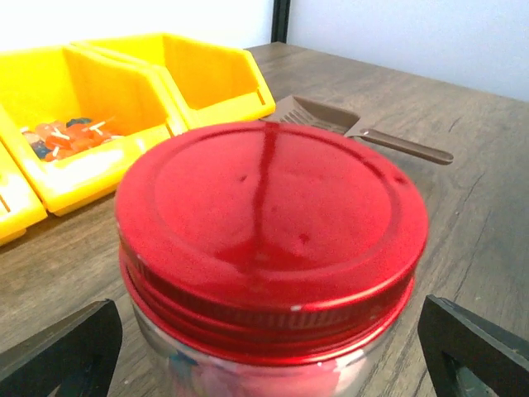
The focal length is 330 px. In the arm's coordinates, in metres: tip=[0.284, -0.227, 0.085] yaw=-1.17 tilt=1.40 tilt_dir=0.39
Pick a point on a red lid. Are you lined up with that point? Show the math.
Red lid: at (274, 237)
Going straight down, the gripper lands at: (269, 319)
Gap right in the picture ≈ -0.003 m
Gap up in the picture ≈ -0.014 m (measured parallel to the ground, though from here the point appears above the landing spot)
Picture right, in the arm's axes = (cos(yaw), sin(yaw)) = (cos(-1.17), sin(-1.17)) = (0.390, -0.921)
Picture up, in the arm's axes = (-sin(yaw), cos(yaw)) = (0.921, 0.390)
Move = gap right × picture right + gap up × picture up = -0.003 × (0.390, -0.921) + (-0.014) × (0.921, 0.390) = (-0.014, -0.003) m
Target = tip + move = (0.284, -0.227) + (-0.014, -0.003) = (0.270, -0.230) m
Length of the move = √((-0.014)² + (-0.003)²) = 0.014 m
Lined up (within 0.02 m)? 0.014 < 0.02, so yes
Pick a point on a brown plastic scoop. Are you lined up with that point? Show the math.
Brown plastic scoop: at (294, 109)
Going straight down, the gripper lands at: (269, 319)
Gap right in the picture ≈ 0.035 m
Gap up in the picture ≈ 0.326 m
Picture right, in the arm's axes = (cos(yaw), sin(yaw)) = (cos(-1.17), sin(-1.17)) = (0.390, -0.921)
Picture up, in the arm's axes = (-sin(yaw), cos(yaw)) = (0.921, 0.390)
Move = gap right × picture right + gap up × picture up = 0.035 × (0.390, -0.921) + 0.326 × (0.921, 0.390) = (0.314, 0.095) m
Target = tip + move = (0.284, -0.227) + (0.314, 0.095) = (0.598, -0.132) m
Length of the move = √(0.314² + 0.095²) = 0.328 m
Lined up (within 0.02 m)? 0.328 ≥ 0.02, so no
